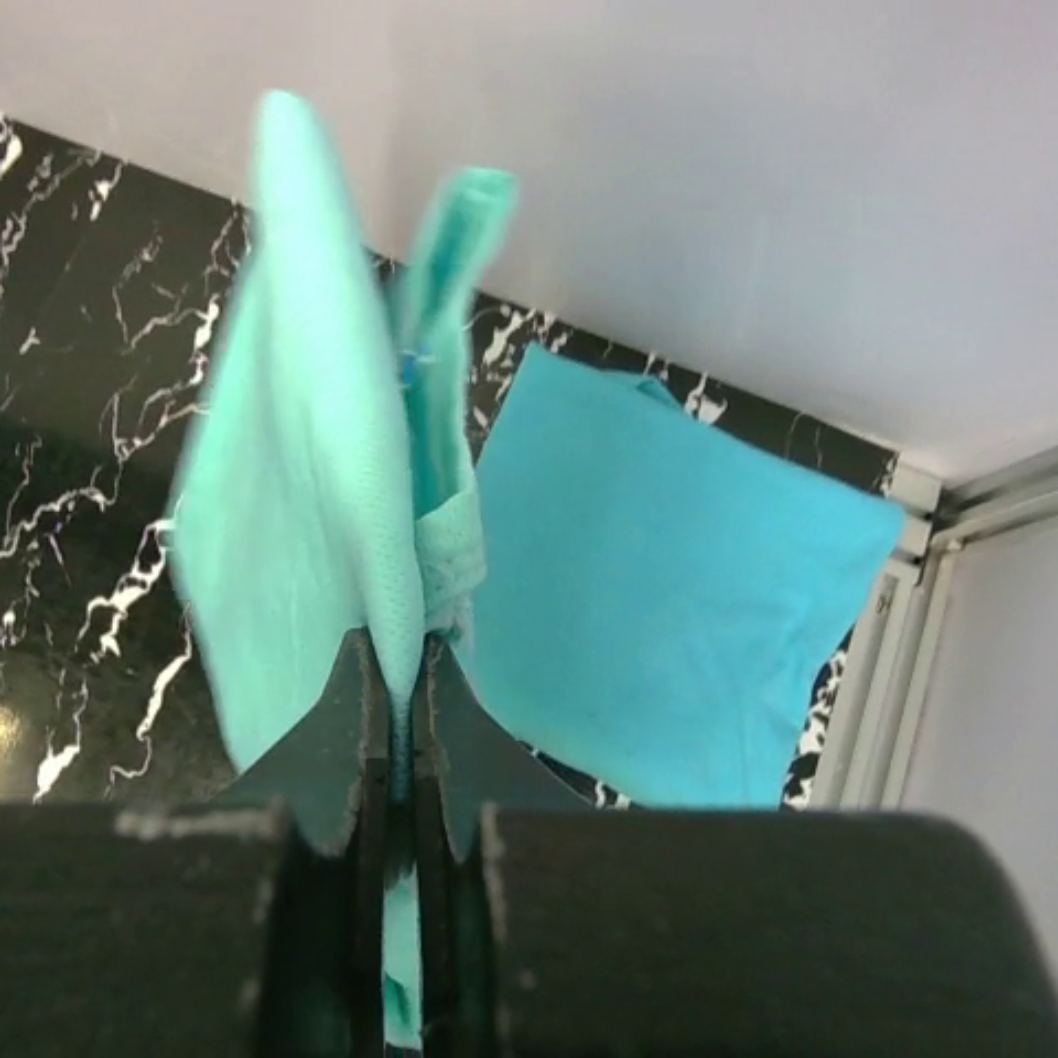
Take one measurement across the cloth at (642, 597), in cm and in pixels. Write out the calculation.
Physical size ~ 20.2 cm
Opposite edges: (568, 763), (718, 432)
Size in pixels = sqrt((718 - 568)**2 + (763 - 432)**2) = 363 px
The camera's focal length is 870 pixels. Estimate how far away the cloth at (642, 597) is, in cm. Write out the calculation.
Distance = focal length * physical size / size in pixels = 870 * 20.2 / 363 = 48.4 cm
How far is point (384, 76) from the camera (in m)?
0.387
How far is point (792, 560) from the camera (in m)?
0.468
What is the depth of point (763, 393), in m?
0.512
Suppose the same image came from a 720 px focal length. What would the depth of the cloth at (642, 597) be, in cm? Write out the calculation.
Distance = focal length * physical size / size in pixels = 720 * 20.2 / 363 = 40.1 cm
